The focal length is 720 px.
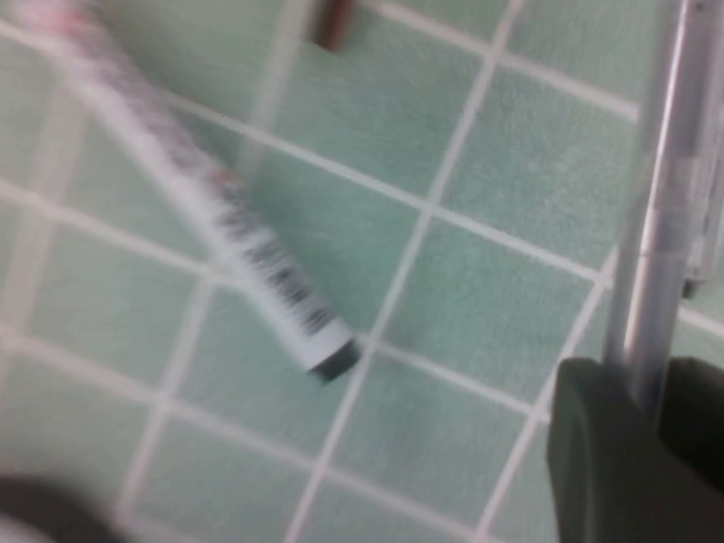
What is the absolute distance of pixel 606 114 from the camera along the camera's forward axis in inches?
7.32

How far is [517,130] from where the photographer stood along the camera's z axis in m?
0.188

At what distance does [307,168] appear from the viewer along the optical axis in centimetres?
19.3

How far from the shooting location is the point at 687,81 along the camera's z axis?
114 millimetres

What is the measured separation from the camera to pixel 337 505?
0.211 metres

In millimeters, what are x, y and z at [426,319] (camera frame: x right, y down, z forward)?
(18, 13, 199)

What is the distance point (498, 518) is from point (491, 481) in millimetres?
11

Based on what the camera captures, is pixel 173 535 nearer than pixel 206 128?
No

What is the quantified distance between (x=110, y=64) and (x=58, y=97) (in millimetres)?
28

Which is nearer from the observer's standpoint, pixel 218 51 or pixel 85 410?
pixel 218 51

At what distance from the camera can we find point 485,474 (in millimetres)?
206

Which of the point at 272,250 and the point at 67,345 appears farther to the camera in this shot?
the point at 67,345

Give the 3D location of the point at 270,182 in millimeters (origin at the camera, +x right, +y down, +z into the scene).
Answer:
(-25, -24, 195)

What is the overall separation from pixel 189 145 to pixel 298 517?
11.2cm

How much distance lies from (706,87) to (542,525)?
0.137m

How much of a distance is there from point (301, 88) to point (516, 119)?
0.184ft

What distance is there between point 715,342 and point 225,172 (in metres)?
0.138

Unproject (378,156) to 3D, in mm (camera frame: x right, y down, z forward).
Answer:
(4, -31, 192)

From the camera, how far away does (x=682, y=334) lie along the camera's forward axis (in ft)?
0.640

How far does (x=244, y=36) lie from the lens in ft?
0.613

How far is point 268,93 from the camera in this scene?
0.190m
